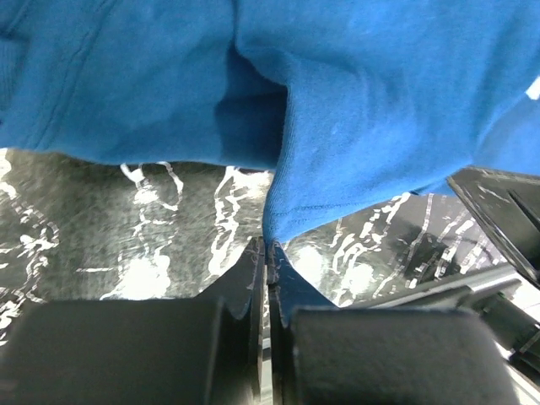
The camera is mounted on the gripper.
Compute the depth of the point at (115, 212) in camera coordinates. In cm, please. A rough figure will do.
15 cm

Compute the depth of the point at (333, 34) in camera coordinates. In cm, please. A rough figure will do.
15 cm

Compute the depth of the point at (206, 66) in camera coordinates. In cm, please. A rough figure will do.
13 cm

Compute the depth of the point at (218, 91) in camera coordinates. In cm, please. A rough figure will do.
14 cm

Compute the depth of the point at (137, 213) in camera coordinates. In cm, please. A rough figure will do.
16 cm

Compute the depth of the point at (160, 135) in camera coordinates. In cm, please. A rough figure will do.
14 cm

